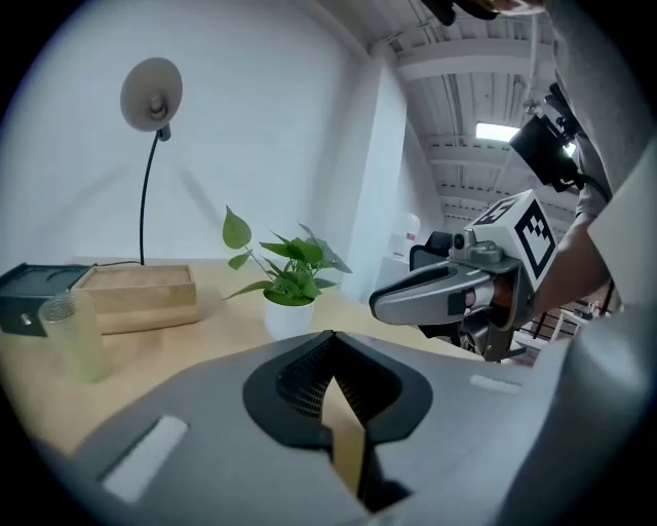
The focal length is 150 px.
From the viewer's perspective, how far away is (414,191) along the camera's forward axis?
211.3 cm

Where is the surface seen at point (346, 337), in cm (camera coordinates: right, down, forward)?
(1.1, 5.1, 9.6)

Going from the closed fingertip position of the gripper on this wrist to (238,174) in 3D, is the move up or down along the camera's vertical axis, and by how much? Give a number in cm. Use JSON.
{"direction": "up", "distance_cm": 43.8}

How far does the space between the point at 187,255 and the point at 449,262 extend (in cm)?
80.9

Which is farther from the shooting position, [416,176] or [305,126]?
[416,176]

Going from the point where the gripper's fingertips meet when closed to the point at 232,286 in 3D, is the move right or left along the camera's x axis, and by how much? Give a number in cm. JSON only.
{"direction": "left", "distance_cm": 29.2}

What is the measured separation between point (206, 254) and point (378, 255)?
44.15 inches

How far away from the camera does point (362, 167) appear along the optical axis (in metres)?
0.841

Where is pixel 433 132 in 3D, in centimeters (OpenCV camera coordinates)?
(172.0, -214.4, 183.8)

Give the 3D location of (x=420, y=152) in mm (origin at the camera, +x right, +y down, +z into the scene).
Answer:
(1443, -1736, 1976)

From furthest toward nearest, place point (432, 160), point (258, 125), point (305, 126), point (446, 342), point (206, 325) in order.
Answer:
point (432, 160) > point (305, 126) > point (258, 125) > point (446, 342) > point (206, 325)

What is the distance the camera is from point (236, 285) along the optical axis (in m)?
0.418

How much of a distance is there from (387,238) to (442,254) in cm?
45.7

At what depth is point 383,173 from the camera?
97.7 cm

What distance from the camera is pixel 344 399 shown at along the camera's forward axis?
6.42 inches

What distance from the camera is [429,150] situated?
222.9 cm

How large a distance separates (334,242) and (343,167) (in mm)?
500

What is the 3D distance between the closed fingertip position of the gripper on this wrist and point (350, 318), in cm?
28.8

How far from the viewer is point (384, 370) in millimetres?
65

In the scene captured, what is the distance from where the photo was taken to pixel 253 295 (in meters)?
0.384

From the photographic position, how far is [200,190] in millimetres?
486

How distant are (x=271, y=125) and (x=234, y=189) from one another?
37.4cm

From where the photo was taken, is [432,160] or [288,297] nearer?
[288,297]

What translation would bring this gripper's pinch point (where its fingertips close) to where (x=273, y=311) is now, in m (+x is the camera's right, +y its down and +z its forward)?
(-0.098, 0.028, 0.121)

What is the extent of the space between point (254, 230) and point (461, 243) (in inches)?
30.45

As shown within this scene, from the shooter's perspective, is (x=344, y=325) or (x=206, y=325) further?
(x=344, y=325)

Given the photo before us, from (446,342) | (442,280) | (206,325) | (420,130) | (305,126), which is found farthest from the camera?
(420,130)
